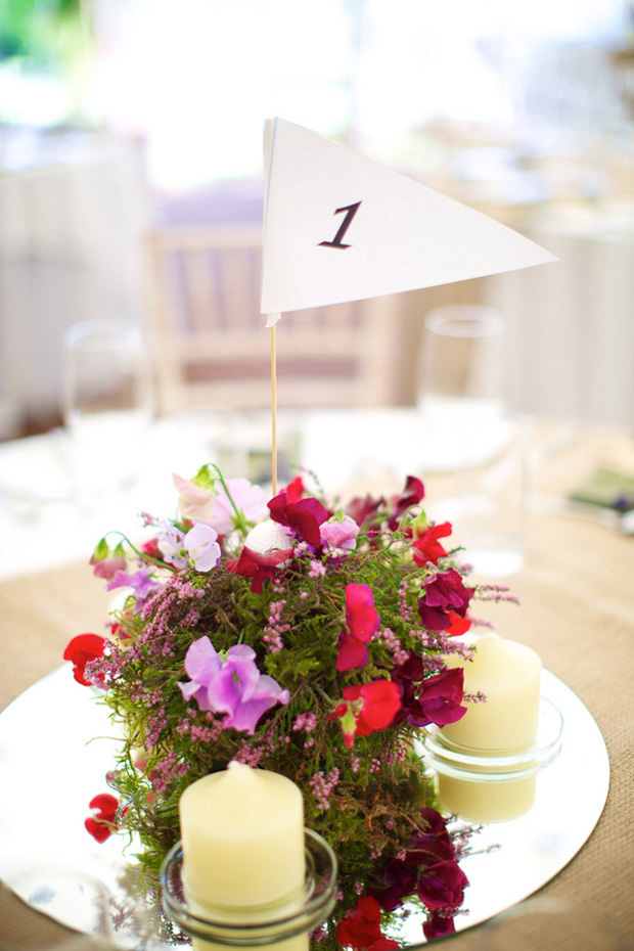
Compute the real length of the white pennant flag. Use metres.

Approximately 0.140 m.

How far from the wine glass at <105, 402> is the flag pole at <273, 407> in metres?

Approximately 0.389 m.

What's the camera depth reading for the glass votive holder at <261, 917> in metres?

Approximately 0.618 m.

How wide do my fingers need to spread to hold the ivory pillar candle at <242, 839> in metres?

Approximately 0.051 m.

